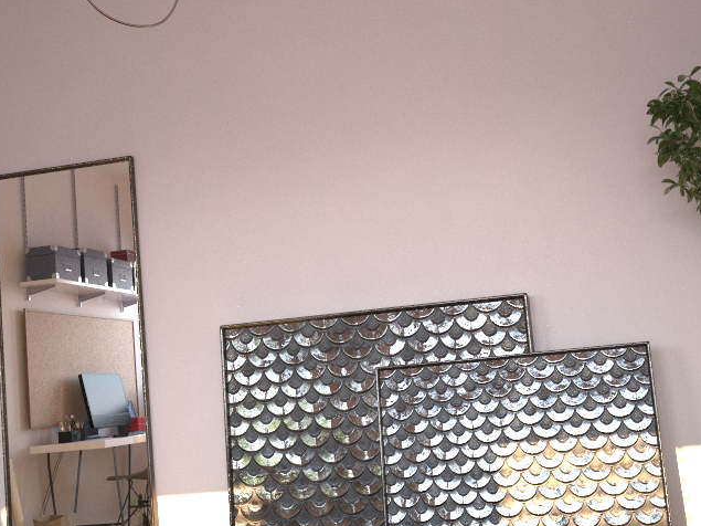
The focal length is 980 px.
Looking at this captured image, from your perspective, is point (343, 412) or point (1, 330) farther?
point (1, 330)

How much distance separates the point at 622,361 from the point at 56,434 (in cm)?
238

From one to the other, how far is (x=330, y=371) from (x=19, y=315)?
57.2 inches

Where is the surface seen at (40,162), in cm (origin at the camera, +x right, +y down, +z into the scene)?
(-137, -44, 438)

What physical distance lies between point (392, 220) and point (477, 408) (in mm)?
843

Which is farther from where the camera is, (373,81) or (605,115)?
(373,81)

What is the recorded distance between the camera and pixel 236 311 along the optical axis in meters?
4.09

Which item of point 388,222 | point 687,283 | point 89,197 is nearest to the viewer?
point 687,283

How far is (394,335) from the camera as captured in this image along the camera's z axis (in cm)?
381

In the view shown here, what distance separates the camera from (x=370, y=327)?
12.6 feet

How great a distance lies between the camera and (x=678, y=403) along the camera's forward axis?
142 inches

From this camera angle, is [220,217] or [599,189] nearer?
[599,189]

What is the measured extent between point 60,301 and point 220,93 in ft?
3.71

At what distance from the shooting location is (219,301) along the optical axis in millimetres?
4109

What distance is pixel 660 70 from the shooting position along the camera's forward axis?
12.2 feet

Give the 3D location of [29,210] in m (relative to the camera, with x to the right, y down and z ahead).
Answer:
(-1.41, -0.23, 4.36)

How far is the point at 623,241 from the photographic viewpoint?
3.70 meters

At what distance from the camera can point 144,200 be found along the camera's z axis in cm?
424

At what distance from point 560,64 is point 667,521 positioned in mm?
1768

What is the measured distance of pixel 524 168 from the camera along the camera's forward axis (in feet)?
12.6

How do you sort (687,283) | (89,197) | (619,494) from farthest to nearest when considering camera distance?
1. (89,197)
2. (687,283)
3. (619,494)

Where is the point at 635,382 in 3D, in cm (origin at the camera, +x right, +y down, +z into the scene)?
(103, 43, 348)

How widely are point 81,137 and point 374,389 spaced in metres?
1.73
